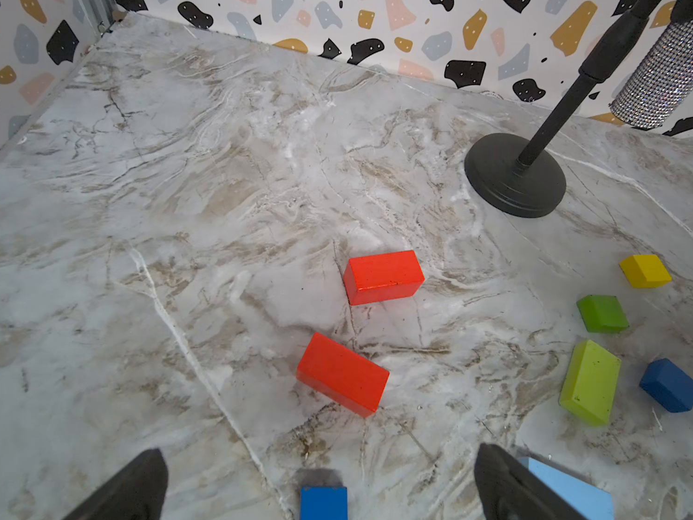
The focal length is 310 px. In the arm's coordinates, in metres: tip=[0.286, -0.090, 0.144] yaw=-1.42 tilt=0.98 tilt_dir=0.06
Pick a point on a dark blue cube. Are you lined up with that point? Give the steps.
Dark blue cube: at (324, 517)
Where the gripper would land if it went straight down: (293, 476)
Error right in the picture ≈ 0.019 m
Error up in the picture ≈ -0.021 m
Picture right, in the arm's axes = (cos(yaw), sin(yaw)) = (cos(-1.42), sin(-1.42)) = (0.150, -0.989)
Picture up, in the arm's axes = (-sin(yaw), cos(yaw)) = (0.989, 0.150)
Move = error right × picture right + error up × picture up = 0.019 × (0.150, -0.989) + (-0.021) × (0.989, 0.150) = (-0.018, -0.022) m
New position = tip + move = (0.286, -0.090) + (-0.018, -0.022) = (0.268, -0.112) m
Distance to move = √((-0.018)² + (-0.022)²) = 0.028 m
Lined up (within 0.02 m)? 0.028 ≥ 0.02, so no
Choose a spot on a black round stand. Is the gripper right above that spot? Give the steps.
Black round stand: at (514, 178)
Where the gripper would land if it went straight down: (293, 476)
Error right in the picture ≈ 0.233 m
Error up in the picture ≈ 0.266 m
Picture right, in the arm's axes = (cos(yaw), sin(yaw)) = (cos(-1.42), sin(-1.42)) = (0.150, -0.989)
Picture up, in the arm's axes = (-sin(yaw), cos(yaw)) = (0.989, 0.150)
Move = error right × picture right + error up × picture up = 0.233 × (0.150, -0.989) + 0.266 × (0.989, 0.150) = (0.298, -0.191) m
New position = tip + move = (0.286, -0.090) + (0.298, -0.191) = (0.584, -0.281) m
Distance to move = √(0.298² + (-0.191)²) = 0.354 m
Lined up (within 0.02 m)? 0.354 ≥ 0.02, so no
